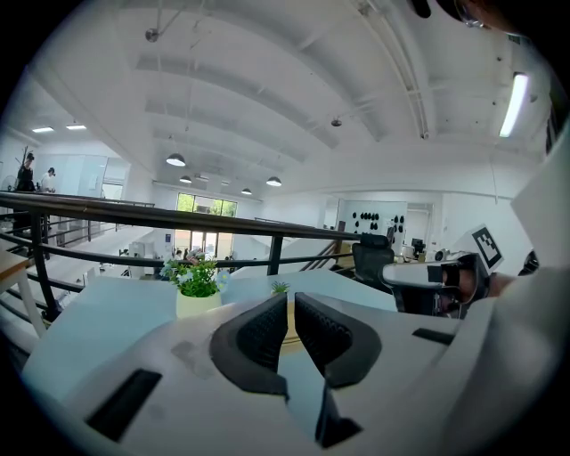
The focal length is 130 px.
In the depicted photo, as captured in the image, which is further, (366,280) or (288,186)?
(288,186)

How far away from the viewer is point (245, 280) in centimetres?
56.1

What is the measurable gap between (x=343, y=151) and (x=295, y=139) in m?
1.532

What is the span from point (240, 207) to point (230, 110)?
159.68 inches

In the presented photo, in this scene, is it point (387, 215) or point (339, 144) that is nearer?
point (339, 144)

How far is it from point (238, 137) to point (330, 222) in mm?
4431

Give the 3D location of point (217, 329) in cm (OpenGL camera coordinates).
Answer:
(-3.4, -5.0, -5.3)

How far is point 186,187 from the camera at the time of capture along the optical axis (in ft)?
15.554

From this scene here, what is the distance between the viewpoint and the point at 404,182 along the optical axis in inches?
101.58

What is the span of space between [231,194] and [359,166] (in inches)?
206.29

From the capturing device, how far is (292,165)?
502.8cm

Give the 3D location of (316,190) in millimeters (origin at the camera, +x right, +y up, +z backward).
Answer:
(987, 1285, -4435)

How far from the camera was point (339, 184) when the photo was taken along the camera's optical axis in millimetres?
3899

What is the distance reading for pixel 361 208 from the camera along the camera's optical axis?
4951mm

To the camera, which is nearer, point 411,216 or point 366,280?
point 366,280

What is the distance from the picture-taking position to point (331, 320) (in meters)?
0.063

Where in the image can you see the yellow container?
[289, 325]

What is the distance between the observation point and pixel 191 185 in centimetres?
483.5
